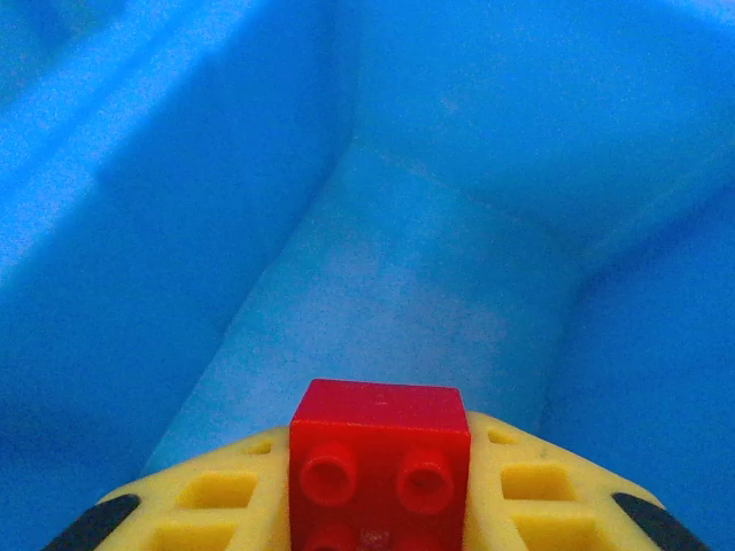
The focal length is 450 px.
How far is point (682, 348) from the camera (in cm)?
12.3
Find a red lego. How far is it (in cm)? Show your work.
Position in the image: (379, 470)
Endpoints: (289, 465), (467, 465)
Span in the image = 467 - 289 = 178 px
Actual span: about 2.9 cm
Depth = focal length * actual span / span in the image = 450 * 2.9 / 178 = 7.3 cm
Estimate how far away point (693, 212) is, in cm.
15.0
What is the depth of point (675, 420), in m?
0.112
